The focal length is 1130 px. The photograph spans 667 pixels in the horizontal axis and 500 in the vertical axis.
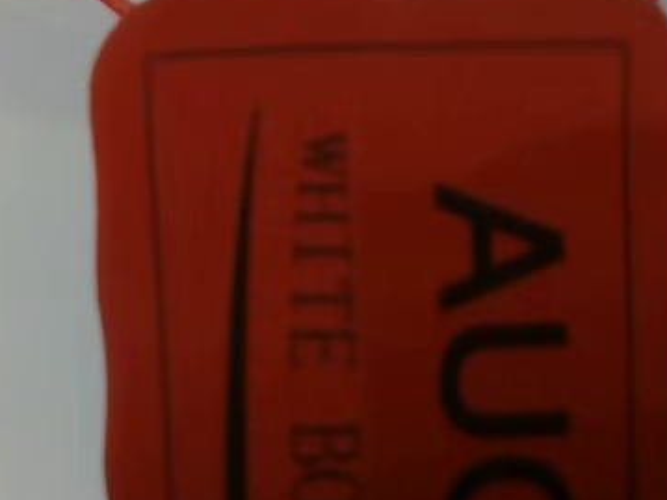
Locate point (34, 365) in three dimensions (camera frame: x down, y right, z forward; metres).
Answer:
(0.019, -0.049, 0.187)

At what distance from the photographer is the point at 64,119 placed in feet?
0.59

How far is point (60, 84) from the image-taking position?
7.06 inches

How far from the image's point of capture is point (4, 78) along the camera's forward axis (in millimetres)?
177

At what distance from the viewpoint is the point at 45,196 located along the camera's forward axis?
0.18 m

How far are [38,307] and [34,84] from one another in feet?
0.12

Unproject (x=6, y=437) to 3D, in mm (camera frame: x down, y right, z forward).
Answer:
(31, -54, 190)

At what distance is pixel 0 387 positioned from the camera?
18.8 centimetres

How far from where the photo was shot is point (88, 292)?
0.18 m

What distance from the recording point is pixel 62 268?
0.605 feet

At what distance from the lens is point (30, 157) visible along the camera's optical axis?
180 millimetres

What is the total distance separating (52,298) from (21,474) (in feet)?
0.10
